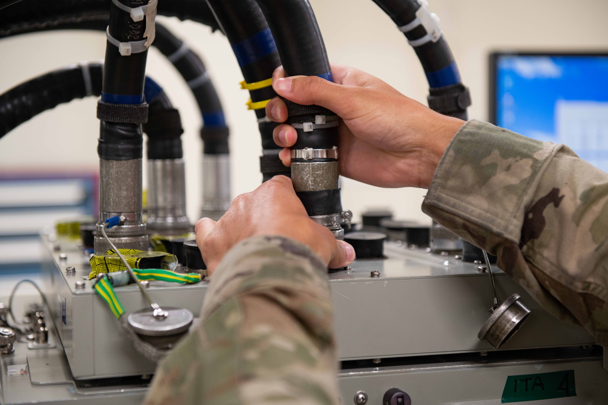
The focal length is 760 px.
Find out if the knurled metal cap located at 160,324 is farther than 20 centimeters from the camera yes
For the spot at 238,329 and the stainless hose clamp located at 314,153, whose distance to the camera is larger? the stainless hose clamp located at 314,153
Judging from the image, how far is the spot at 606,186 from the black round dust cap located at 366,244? 21.6 centimeters
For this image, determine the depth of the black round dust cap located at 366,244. 66.7 centimeters
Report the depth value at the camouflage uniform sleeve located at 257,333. 40.0 centimeters
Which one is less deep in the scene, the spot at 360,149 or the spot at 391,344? the spot at 391,344
